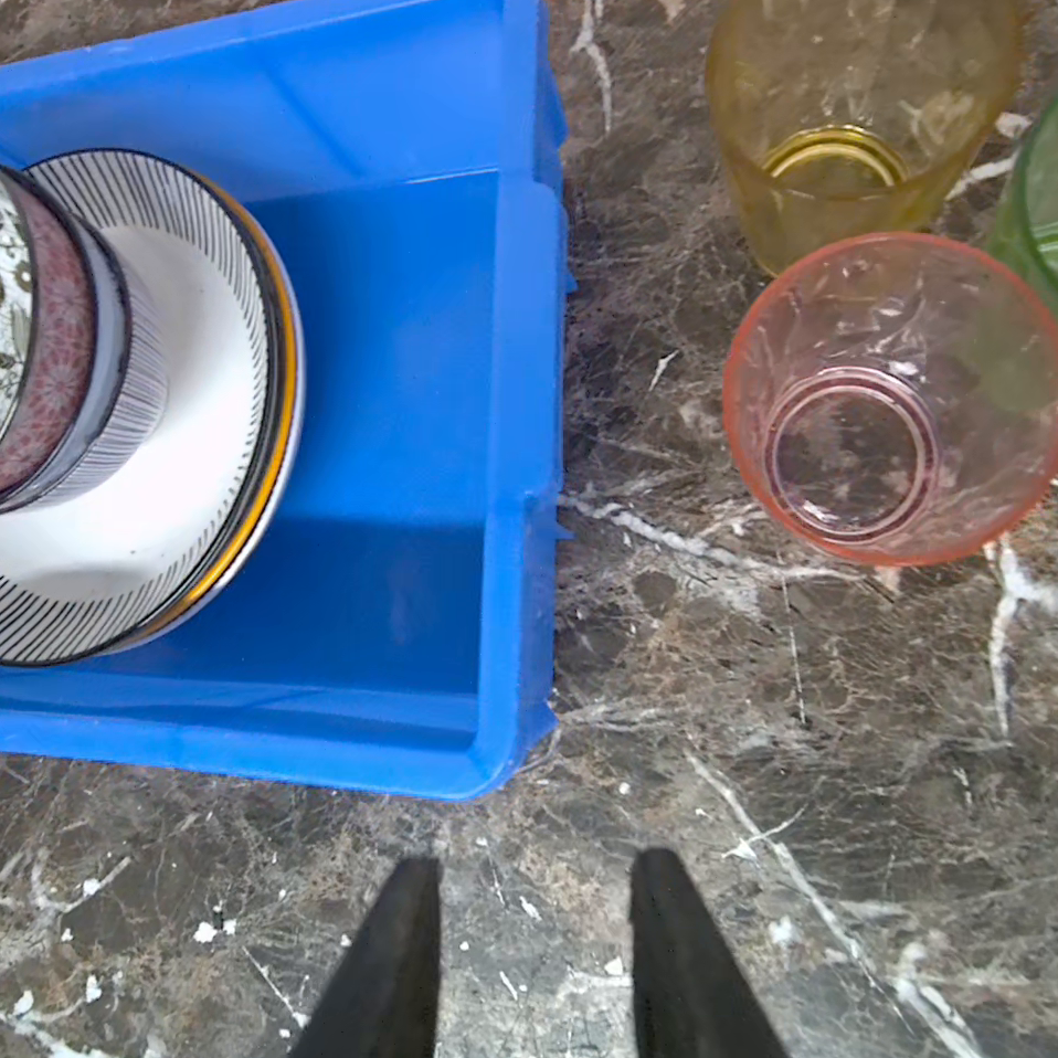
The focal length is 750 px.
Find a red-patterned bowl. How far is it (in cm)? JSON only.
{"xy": [56, 352], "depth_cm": 23.5}
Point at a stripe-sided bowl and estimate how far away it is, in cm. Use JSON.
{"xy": [138, 328], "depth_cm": 27.0}
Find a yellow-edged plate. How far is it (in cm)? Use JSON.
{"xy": [294, 352], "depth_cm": 29.3}
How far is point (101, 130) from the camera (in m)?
0.31
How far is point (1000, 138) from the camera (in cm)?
28.5
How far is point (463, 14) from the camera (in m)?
0.25
